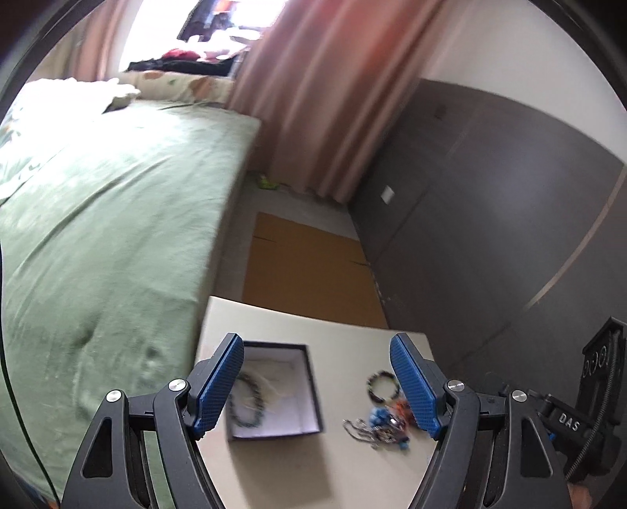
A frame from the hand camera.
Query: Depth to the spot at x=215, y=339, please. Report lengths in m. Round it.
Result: 0.30 m
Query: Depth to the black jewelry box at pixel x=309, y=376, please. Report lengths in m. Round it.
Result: 0.27 m
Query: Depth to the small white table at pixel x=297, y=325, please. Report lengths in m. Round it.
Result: 0.38 m
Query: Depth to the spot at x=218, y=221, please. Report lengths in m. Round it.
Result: 0.49 m
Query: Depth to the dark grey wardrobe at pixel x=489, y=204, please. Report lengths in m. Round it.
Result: 0.68 m
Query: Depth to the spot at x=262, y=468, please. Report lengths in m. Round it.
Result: 0.21 m
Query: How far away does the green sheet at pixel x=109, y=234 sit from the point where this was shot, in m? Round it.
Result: 0.32 m
